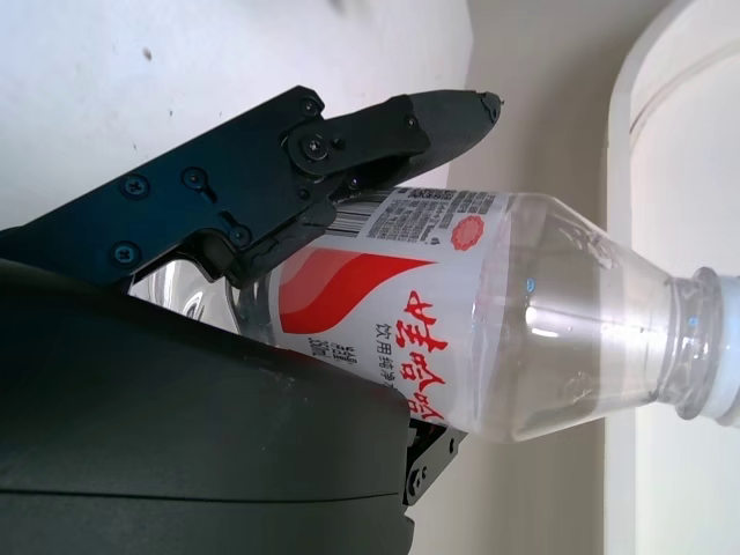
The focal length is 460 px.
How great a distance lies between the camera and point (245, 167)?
0.077 metres

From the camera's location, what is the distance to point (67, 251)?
64 millimetres

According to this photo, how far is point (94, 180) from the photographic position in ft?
0.640

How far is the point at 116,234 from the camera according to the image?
2.62 inches

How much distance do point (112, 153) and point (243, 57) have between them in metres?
0.112

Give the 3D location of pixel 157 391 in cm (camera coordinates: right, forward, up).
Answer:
(-2.7, 5.4, -1.3)

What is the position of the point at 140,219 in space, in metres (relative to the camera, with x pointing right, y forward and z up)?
(-0.036, 0.068, 0.009)

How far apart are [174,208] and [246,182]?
1.3 centimetres

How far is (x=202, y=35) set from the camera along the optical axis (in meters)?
0.241

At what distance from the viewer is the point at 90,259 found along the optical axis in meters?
0.065

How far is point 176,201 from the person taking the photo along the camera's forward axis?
0.233 ft

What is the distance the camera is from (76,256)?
0.210ft
